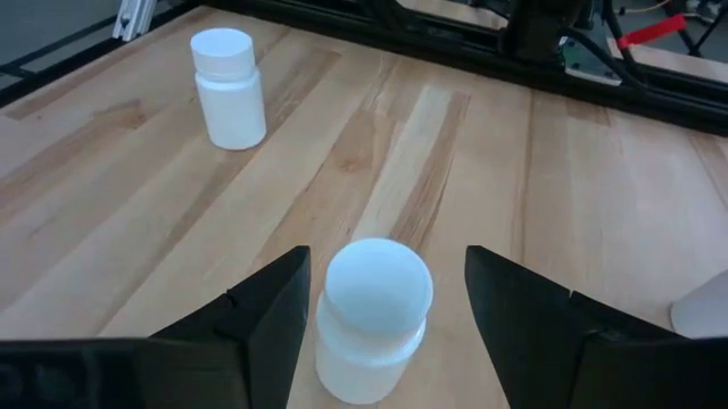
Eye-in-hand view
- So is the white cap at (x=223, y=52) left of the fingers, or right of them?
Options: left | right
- left
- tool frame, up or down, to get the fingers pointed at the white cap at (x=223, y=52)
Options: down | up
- up
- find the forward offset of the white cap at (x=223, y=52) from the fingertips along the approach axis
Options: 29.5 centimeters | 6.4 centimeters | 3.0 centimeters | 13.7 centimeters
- 13.7 centimeters
